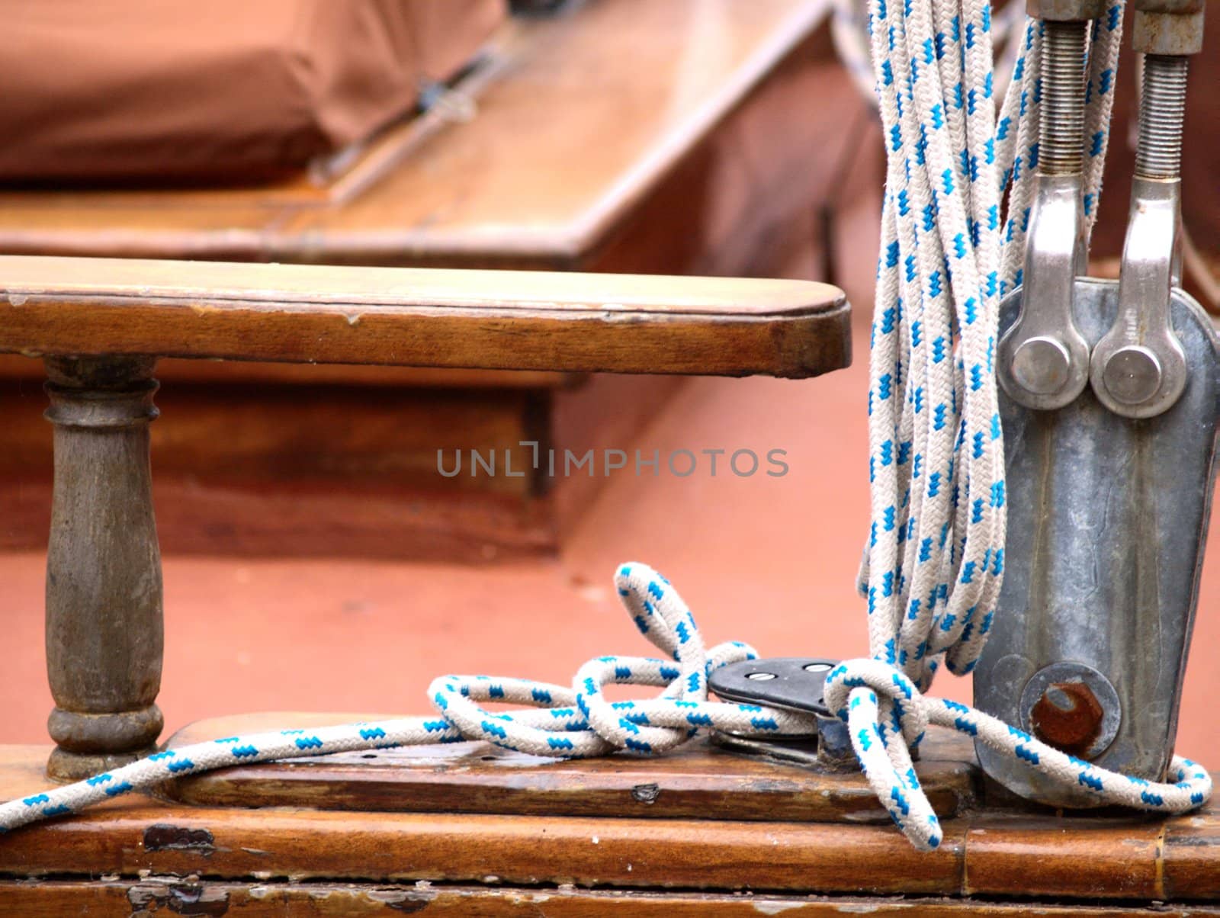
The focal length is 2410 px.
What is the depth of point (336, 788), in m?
0.84
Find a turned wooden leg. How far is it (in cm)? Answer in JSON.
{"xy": [101, 566], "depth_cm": 85.1}
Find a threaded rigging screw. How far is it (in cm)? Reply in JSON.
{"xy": [1063, 97], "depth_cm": 80.2}
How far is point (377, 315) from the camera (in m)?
0.80
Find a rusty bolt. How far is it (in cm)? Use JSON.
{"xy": [1067, 717], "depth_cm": 81.6}
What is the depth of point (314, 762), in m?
0.86
